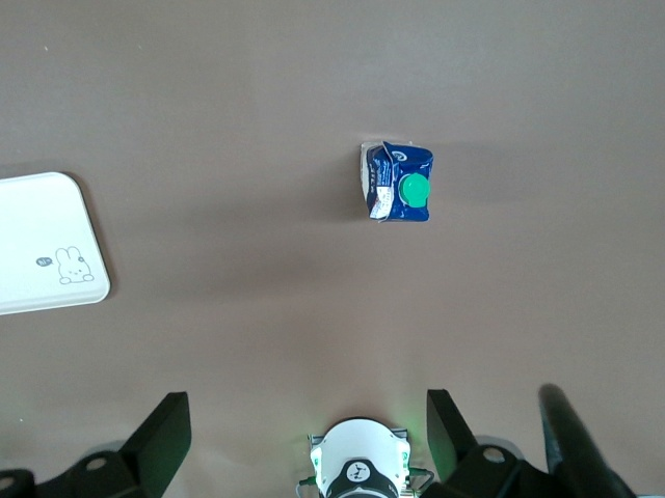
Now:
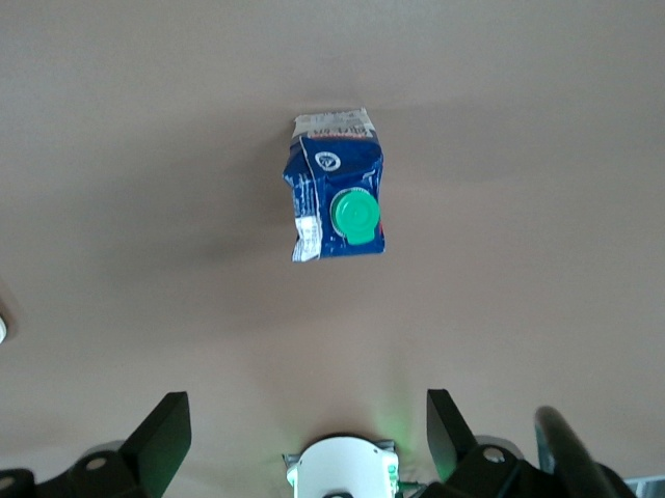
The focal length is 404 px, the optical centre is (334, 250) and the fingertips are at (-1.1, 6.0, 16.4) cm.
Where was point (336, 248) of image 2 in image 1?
[399, 210]
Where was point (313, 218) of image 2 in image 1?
[388, 188]
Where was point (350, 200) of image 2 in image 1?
[413, 178]
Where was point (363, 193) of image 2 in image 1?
[420, 176]
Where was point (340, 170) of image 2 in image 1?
[407, 161]
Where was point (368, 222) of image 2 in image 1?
[422, 194]
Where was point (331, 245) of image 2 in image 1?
[397, 207]
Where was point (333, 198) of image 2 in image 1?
[402, 177]
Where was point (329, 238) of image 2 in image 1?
[397, 202]
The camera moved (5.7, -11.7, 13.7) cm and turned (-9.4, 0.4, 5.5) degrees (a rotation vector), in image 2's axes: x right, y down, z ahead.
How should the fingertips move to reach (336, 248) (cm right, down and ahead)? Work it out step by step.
In image 1: (399, 210)
Lens distortion: small
Corrected for the turn = (399, 210) rotated by (9.4, -0.4, -5.5) degrees = (391, 135)
Parallax in y = 135 - 248 = -113 px
Pixels from centre = 135 - 250 = -115 px
Depth = (focal length × move down - pixels from centre × move ahead) / parallax = (404 × (-11.7) - (-115) × 13.7) / (-113) = (-4726.8 - (-1575.5)) / (-113) = -3151.3 / (-113) = 27.9 cm
Right of the camera = (x - centre x) × depth / focal length = (336 - 334) × 27.9 / 404 = 0.1 cm
Down from the camera = (y - centre y) × depth / focal length = (248 - 250) × 27.9 / 404 = -0.1 cm
Offset = (right, down, depth) - fingertips = (0.1, -0.1, 27.9) - (-1.1, 6.0, 16.4) = (1.2, -6.1, 11.5) cm
Is that point where the fingertips would close? no
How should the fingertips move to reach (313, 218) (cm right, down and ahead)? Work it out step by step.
In image 1: (388, 188)
Lens distortion: small
Corrected for the turn = (388, 188) rotated by (9.4, -0.4, -5.5) degrees = (378, 113)
Parallax in y = 113 - 218 = -105 px
Pixels from centre = 113 - 250 = -137 px
Depth = (focal length × move down - pixels from centre × move ahead) / parallax = (404 × (-11.7) - (-137) × 13.7) / (-105) = (-4726.8 - (-1876.9)) / (-105) = -2849.9 / (-105) = 27.1 cm
Right of the camera = (x - centre x) × depth / focal length = (313 - 334) × 27.1 / 404 = -1.4 cm
Down from the camera = (y - centre y) × depth / focal length = (218 - 250) × 27.1 / 404 = -2.1 cm
Offset = (right, down, depth) - fingertips = (-1.4, -2.1, 27.1) - (-1.1, 6.0, 16.4) = (-0.3, -8.1, 10.7) cm
Is that point where the fingertips would close? no
